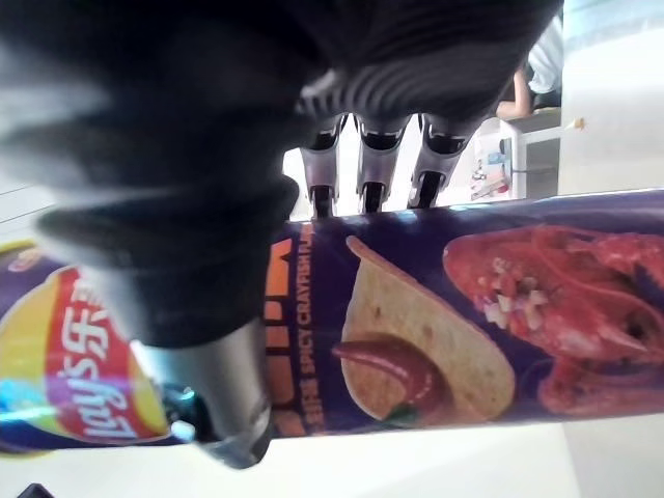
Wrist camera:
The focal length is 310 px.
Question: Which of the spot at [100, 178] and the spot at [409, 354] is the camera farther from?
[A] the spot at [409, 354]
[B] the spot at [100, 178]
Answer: [A] the spot at [409, 354]

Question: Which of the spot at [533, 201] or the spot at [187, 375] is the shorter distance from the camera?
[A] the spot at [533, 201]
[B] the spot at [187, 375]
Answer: [B] the spot at [187, 375]

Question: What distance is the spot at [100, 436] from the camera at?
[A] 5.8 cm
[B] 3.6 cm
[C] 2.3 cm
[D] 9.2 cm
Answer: [D] 9.2 cm

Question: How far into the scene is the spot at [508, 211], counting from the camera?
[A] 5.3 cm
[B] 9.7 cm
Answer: [B] 9.7 cm

